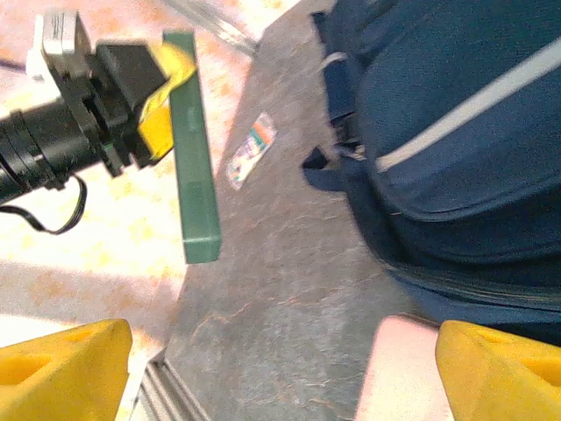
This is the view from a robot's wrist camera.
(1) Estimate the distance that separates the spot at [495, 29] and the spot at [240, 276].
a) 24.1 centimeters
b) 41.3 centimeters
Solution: b
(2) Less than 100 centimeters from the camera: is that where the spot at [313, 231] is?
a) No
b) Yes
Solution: b
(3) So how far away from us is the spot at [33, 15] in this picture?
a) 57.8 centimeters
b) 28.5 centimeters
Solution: a
